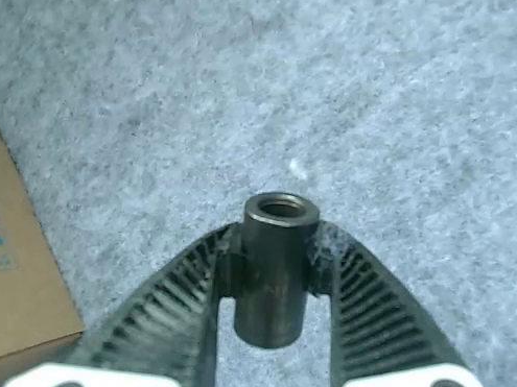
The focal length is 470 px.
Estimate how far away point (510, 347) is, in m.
0.149
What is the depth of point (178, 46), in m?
0.204
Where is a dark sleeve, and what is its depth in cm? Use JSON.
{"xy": [274, 266], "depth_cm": 11.1}
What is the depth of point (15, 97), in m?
0.230
